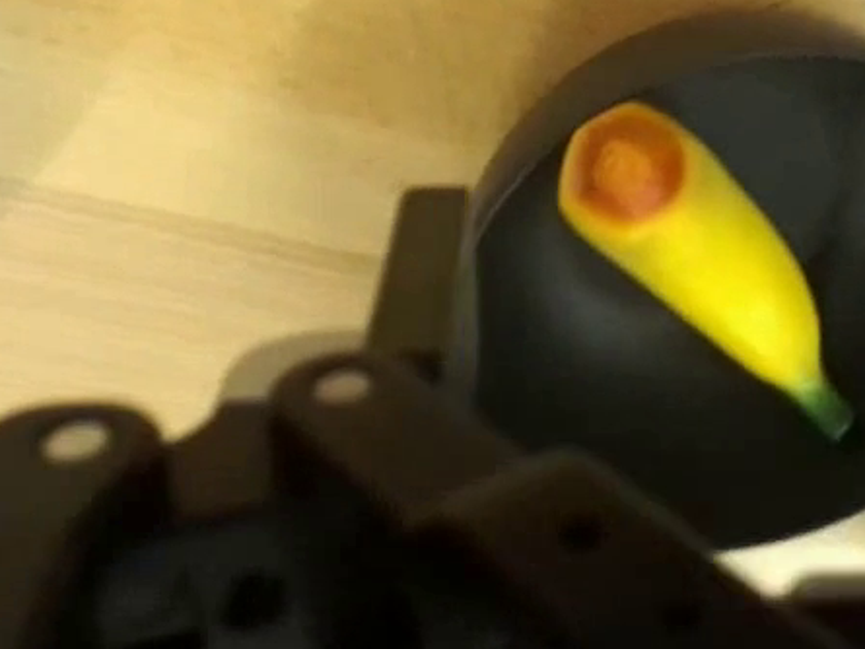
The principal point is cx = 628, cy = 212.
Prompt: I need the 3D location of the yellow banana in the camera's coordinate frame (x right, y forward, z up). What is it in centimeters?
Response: 2.3, 36.4, -1.1

